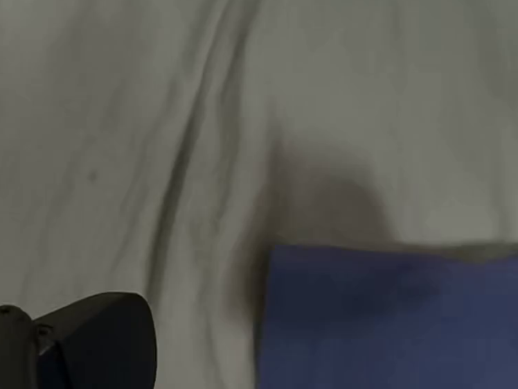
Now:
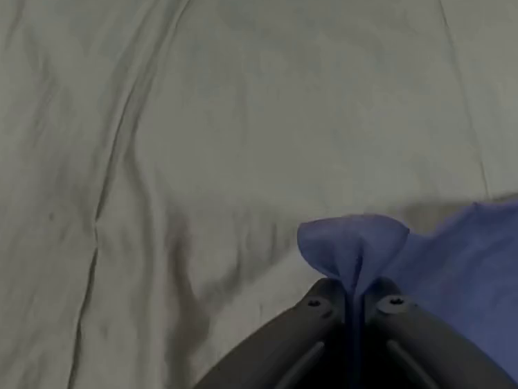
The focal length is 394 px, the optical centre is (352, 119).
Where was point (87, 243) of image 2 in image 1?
[153, 226]
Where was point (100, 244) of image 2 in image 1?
[174, 231]
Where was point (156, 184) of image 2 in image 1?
[268, 144]
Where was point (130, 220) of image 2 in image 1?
[225, 198]
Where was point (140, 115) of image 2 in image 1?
[245, 27]
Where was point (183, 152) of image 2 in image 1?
[310, 97]
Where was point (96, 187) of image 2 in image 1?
[171, 135]
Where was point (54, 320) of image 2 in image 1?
hidden
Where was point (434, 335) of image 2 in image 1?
on the gripper
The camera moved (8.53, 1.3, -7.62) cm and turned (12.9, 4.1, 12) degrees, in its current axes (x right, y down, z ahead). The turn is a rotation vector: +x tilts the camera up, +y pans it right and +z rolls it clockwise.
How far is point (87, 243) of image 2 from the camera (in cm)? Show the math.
Same point in image 1: (153, 226)
Lens distortion: too large to triangulate
Depth ≈ 19.5 cm
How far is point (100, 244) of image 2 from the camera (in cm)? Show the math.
Same point in image 1: (174, 231)
Lens distortion: too large to triangulate
Depth ≈ 19.6 cm
